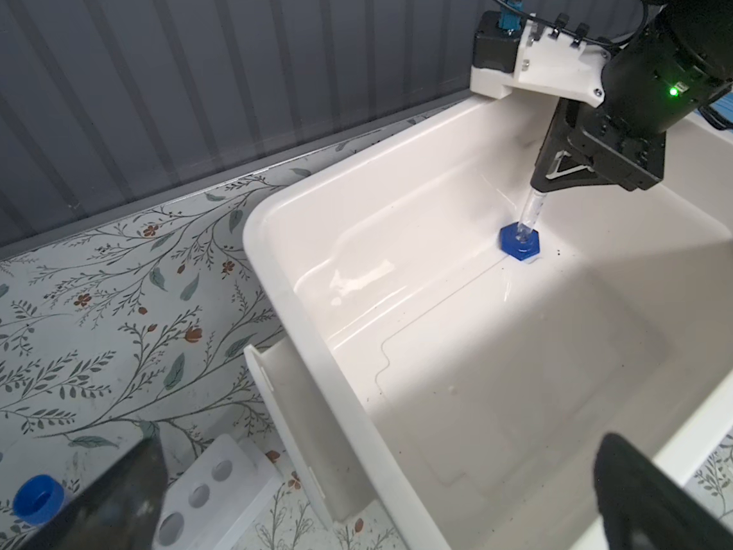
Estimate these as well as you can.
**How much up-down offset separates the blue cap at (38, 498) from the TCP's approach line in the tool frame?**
Go 0.093 metres down.

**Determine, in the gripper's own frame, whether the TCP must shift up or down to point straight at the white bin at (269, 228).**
Move down.

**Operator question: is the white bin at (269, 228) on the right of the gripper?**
no

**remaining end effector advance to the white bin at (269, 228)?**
Around 0.175 metres to go.

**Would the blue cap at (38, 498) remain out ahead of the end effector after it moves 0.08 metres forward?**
no

